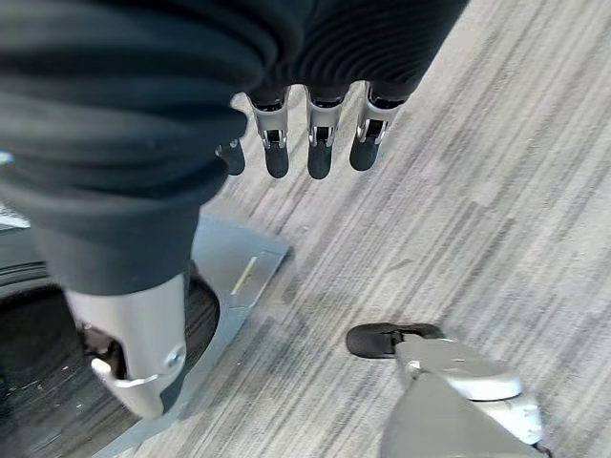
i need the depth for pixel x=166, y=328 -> 7.3 cm.
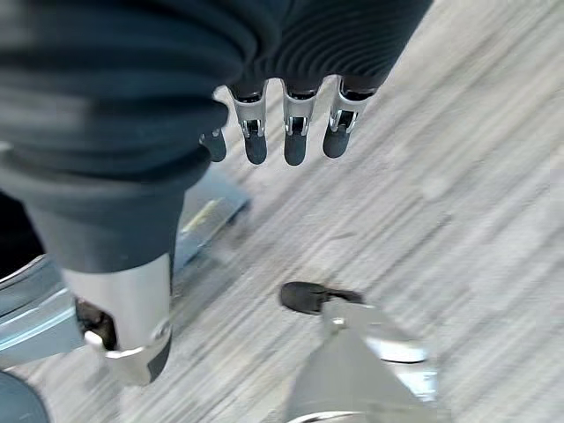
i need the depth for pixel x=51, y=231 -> 5.2 cm.
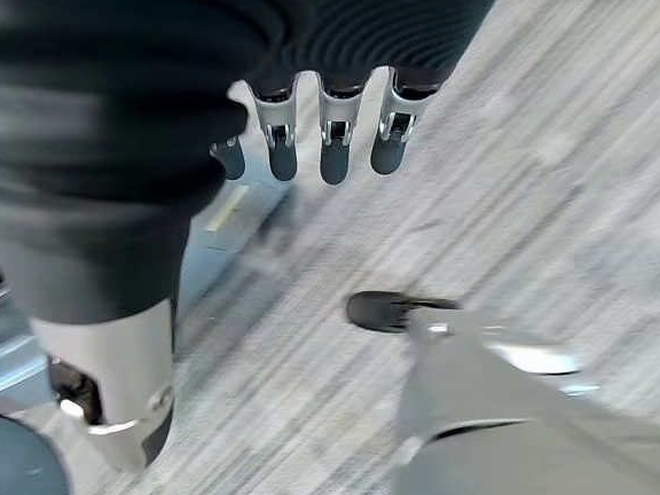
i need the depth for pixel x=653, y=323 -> 50.0 cm.
